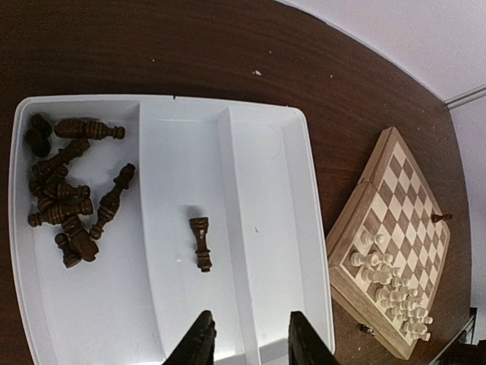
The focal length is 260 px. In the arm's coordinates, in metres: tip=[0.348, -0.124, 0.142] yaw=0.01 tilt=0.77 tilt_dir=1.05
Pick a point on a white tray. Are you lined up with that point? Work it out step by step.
White tray: at (230, 163)
Where the gripper would land if it went straight down: (185, 278)
Error right in the image ≈ 0.034 m
Error up in the image ≈ 0.105 m
Image right, in the arm's axes = (cos(yaw), sin(yaw)) = (cos(0.01), sin(0.01)) = (1.000, 0.010)
Image up, in the arm's axes = (-sin(yaw), cos(yaw)) = (-0.010, 1.000)
Move = error right * image right + error up * image up = 0.034 * (1.000, 0.010) + 0.105 * (-0.010, 1.000) = (0.033, 0.105) m
Goal = tip + move = (0.348, -0.124) + (0.033, 0.105) = (0.381, -0.019) m
Length of the move = sqrt(0.033^2 + 0.105^2) = 0.110 m
Lined up (within 0.02 m)? 0.110 >= 0.02, so no
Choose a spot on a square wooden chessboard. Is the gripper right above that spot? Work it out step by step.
Square wooden chessboard: at (392, 203)
Where the gripper would land if it went straight down: (185, 278)
Error right in the image ≈ 0.281 m
Error up in the image ≈ 0.083 m
Image right, in the arm's axes = (cos(yaw), sin(yaw)) = (cos(0.01), sin(0.01)) = (1.000, 0.010)
Image up, in the arm's axes = (-sin(yaw), cos(yaw)) = (-0.010, 1.000)
Move = error right * image right + error up * image up = 0.281 * (1.000, 0.010) + 0.083 * (-0.010, 1.000) = (0.280, 0.086) m
Goal = tip + move = (0.348, -0.124) + (0.280, 0.086) = (0.628, -0.038) m
Length of the move = sqrt(0.280^2 + 0.086^2) = 0.293 m
Lined up (within 0.02 m)? 0.293 >= 0.02, so no
